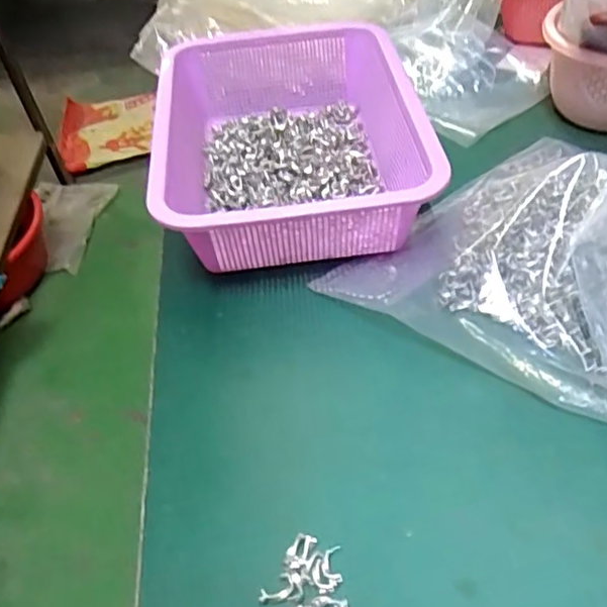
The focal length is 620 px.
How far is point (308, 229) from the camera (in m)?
0.53
